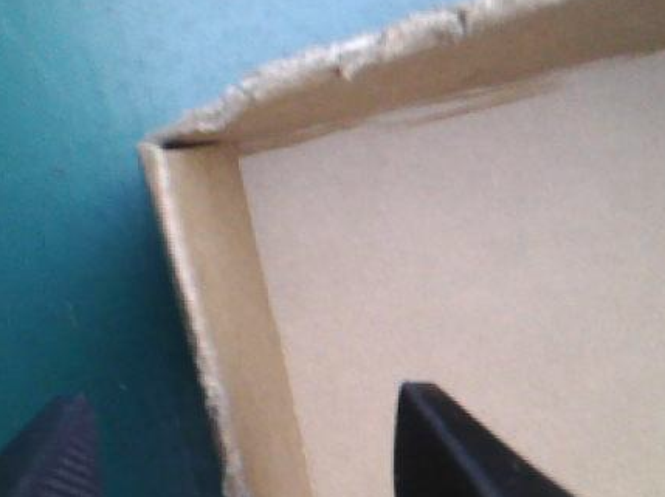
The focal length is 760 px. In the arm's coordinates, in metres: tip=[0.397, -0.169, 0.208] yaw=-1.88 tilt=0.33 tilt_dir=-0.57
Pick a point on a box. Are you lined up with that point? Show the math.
Box: pixel (476, 197)
Spot straight below the gripper: (209, 328)
Offset right in the image ~ 0.082 m
Offset up in the image ~ 0.038 m
Image right, in the arm's axes = (cos(yaw), sin(yaw)) = (cos(-1.88), sin(-1.88)) = (-0.304, -0.953)
Image up, in the arm's axes = (-sin(yaw), cos(yaw)) = (0.953, -0.304)
Move = offset right * image right + offset up * image up = 0.082 * (-0.304, -0.953) + 0.038 * (0.953, -0.304) = (0.011, -0.090) m
New position = tip + move = (0.397, -0.169) + (0.011, -0.090) = (0.408, -0.259) m
Length of the move = sqrt(0.011**2 + (-0.090)**2) = 0.091 m
Lined up (within 0.02 m)? 0.091 >= 0.02, so no
